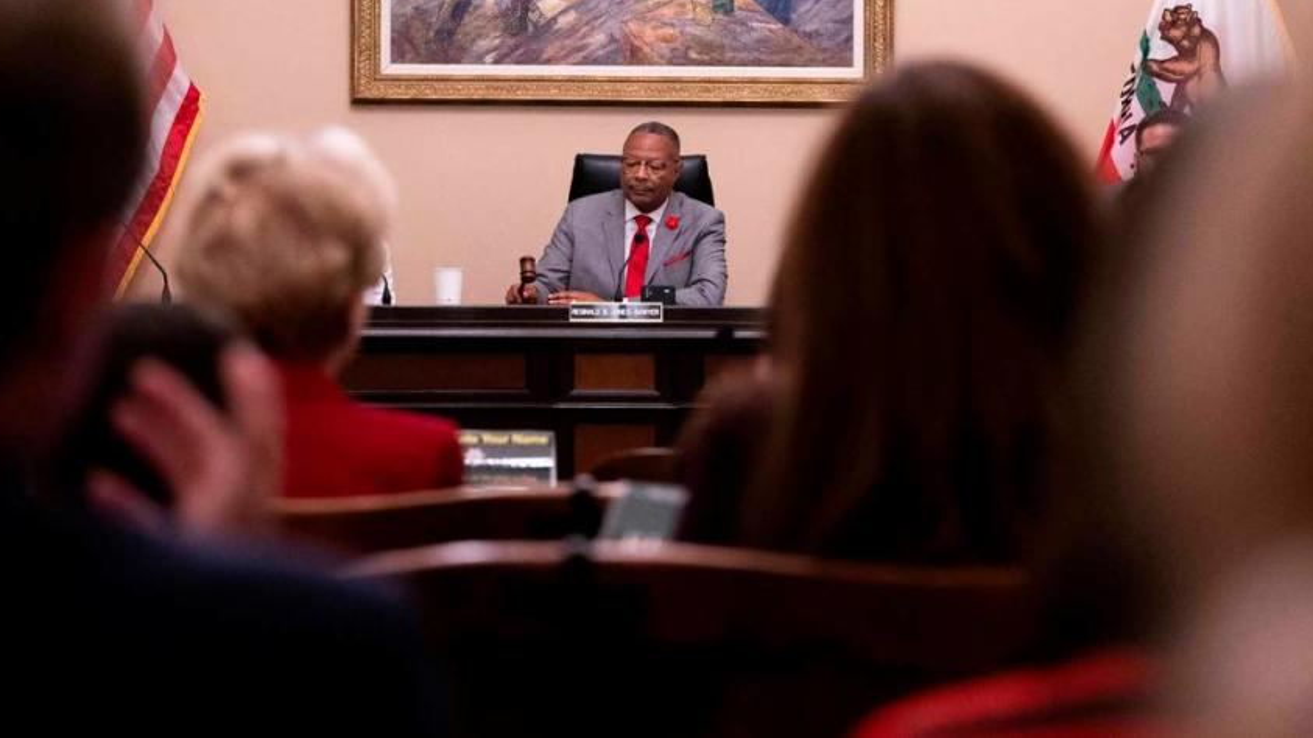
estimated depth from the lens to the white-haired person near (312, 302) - 411.5 cm
